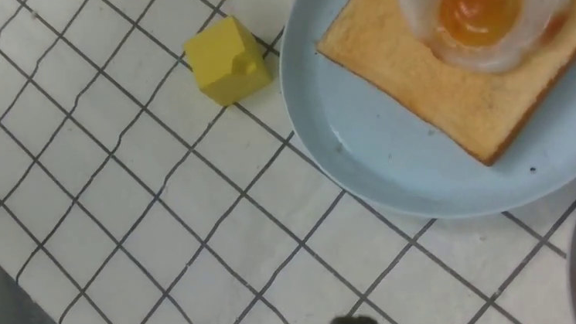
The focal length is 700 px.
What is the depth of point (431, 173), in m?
0.379
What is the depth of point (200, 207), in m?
0.437
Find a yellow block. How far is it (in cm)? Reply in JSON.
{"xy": [224, 58], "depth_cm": 41.0}
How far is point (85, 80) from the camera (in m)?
0.498
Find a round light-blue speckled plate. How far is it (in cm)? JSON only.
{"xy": [397, 162], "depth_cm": 38.8}
